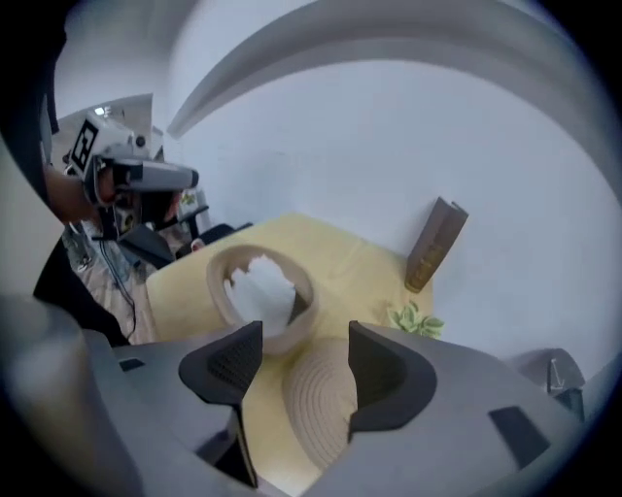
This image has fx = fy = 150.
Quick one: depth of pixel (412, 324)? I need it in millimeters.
195 mm
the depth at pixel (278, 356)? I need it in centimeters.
20.1 cm
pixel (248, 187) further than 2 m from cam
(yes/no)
no
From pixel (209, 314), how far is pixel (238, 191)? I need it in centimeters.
89.3 cm
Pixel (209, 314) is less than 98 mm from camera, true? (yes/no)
no
